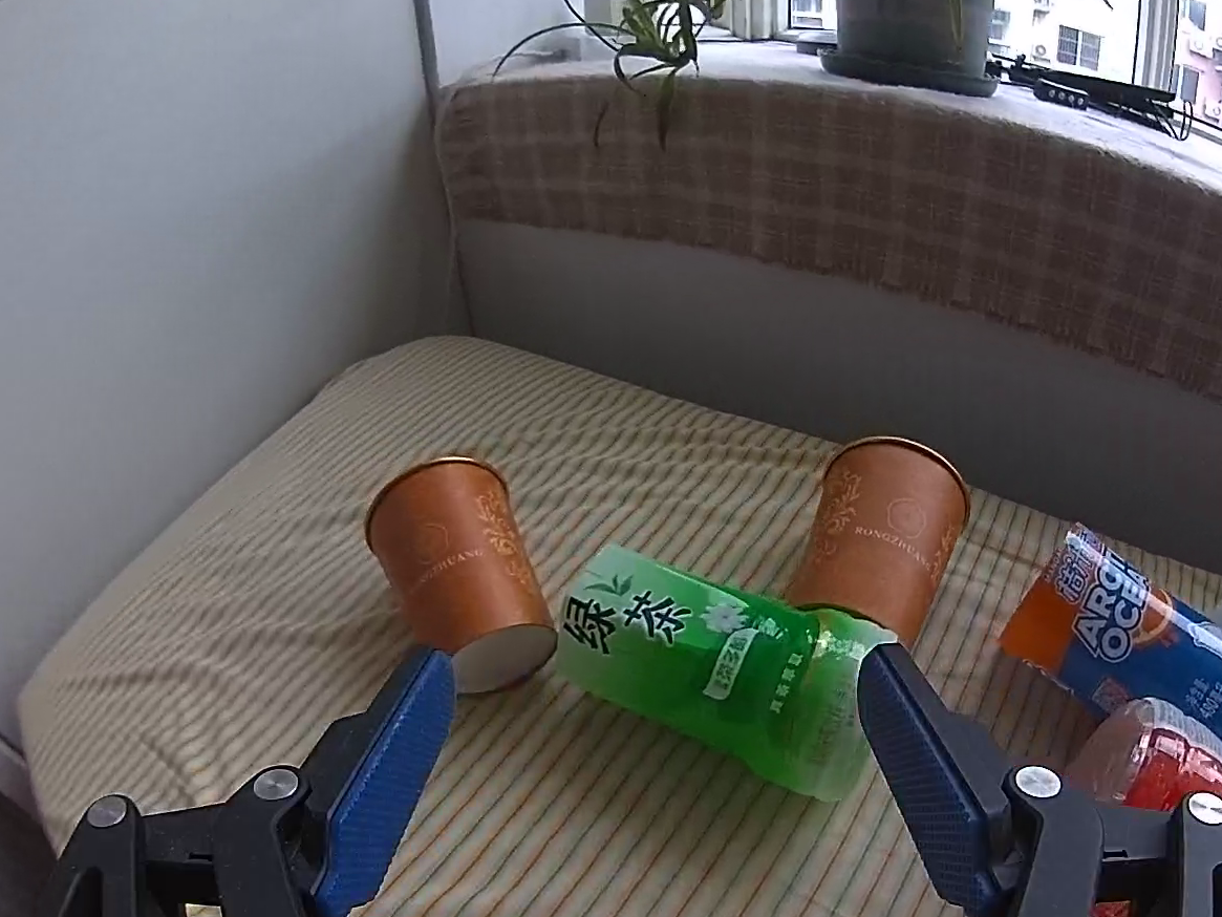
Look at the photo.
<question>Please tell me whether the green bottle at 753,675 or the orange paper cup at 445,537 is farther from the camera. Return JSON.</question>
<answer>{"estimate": "orange paper cup"}</answer>
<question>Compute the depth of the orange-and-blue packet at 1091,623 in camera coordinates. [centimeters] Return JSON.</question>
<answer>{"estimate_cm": 20.4}</answer>
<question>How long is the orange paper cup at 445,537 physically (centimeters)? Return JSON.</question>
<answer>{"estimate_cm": 9.9}</answer>
